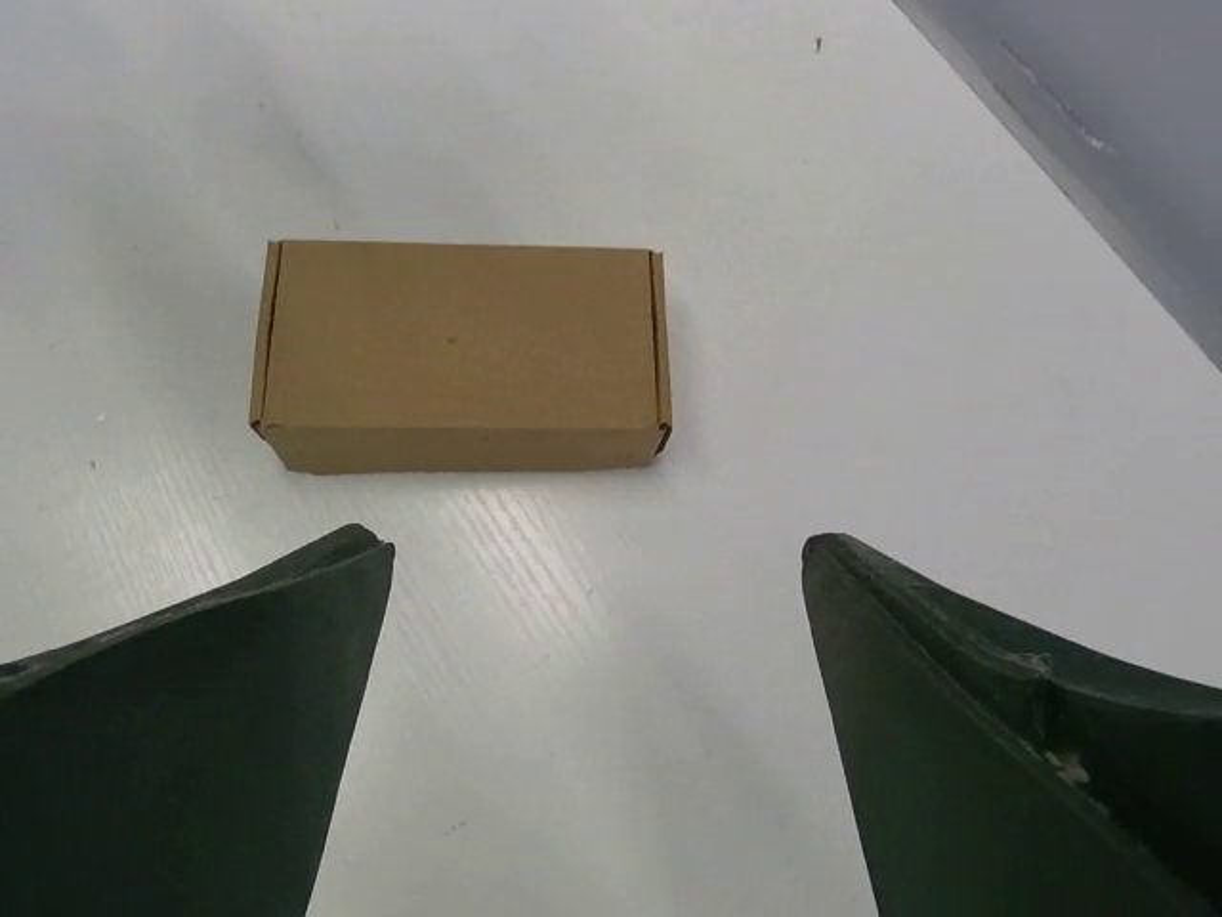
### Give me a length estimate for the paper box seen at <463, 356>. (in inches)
7.1

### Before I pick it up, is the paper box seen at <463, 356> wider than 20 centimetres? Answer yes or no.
No

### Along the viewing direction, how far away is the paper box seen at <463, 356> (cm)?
33.3

